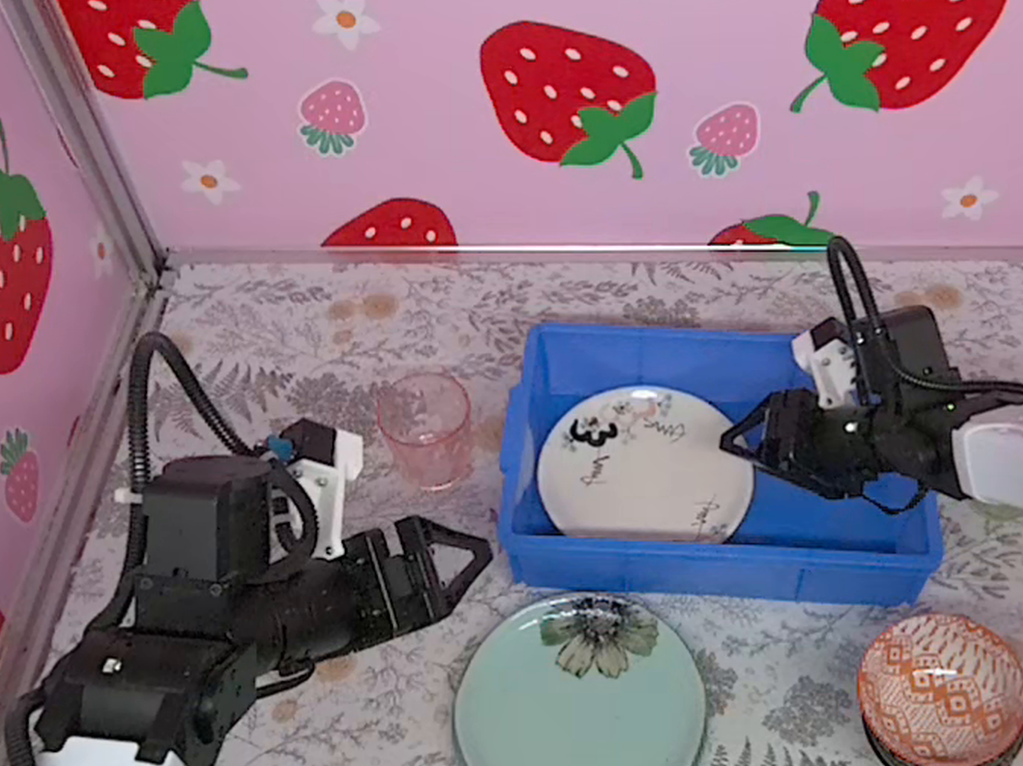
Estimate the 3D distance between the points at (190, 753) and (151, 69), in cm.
78.4
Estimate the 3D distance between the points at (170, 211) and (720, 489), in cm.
68.8
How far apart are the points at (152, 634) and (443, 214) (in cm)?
74.5
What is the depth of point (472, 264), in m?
1.236
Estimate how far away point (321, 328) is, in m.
1.180
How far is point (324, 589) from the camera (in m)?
0.654
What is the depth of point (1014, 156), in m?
1.185
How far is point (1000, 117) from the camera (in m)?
1.146
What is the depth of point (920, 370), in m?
0.827
